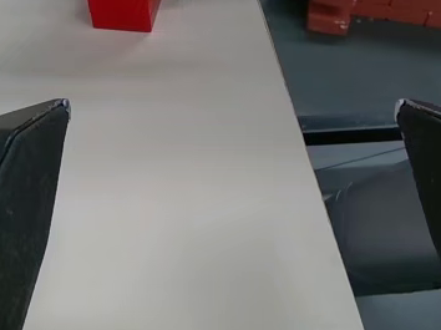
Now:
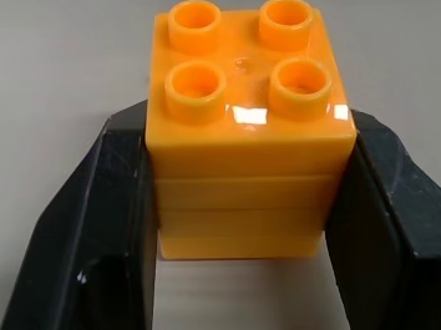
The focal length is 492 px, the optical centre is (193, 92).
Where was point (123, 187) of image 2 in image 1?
on the gripper
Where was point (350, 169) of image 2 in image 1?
on the gripper
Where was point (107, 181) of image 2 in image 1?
on the gripper
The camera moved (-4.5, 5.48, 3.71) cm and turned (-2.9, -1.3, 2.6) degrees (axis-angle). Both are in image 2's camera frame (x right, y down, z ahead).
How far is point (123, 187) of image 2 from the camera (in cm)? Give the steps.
Same point in image 1: it moves with the camera, so can't triangulate
Estimated depth ≈ 6.8 cm
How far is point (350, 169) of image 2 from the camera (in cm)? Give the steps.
Same point in image 1: it moves with the camera, so can't triangulate
Estimated depth ≈ 7.6 cm
